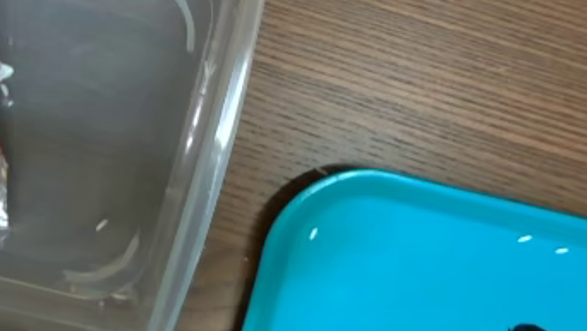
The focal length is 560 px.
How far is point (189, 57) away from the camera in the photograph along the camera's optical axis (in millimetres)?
258

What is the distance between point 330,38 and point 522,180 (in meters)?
0.119

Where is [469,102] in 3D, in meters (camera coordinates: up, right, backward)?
(0.031, 0.085, -0.282)

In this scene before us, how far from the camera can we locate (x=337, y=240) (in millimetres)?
274

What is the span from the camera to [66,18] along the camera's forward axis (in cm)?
24.9

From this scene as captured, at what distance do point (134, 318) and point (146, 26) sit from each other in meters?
0.140

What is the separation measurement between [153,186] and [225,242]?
4.4cm

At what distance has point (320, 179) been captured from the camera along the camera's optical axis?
274 mm

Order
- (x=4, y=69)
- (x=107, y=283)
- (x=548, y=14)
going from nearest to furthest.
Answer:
(x=4, y=69) < (x=107, y=283) < (x=548, y=14)

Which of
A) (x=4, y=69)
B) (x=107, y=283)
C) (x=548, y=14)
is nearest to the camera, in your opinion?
(x=4, y=69)

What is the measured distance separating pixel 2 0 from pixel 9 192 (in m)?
0.090

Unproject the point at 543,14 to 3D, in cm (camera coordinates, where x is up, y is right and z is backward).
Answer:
(7.4, 12.1, -28.4)

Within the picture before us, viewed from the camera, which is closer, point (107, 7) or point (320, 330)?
point (107, 7)

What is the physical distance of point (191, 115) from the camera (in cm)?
26.0

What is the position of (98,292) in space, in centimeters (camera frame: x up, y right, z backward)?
(-6.1, -9.4, -26.2)

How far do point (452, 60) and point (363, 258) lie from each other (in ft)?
0.346

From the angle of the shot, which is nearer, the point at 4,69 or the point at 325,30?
the point at 4,69

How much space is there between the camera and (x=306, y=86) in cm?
27.0

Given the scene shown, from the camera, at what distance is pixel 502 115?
11.23 inches

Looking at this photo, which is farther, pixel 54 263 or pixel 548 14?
pixel 548 14

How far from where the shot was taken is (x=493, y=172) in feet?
0.941

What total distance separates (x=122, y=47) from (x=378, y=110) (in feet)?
0.413

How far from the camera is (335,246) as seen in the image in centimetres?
27.4
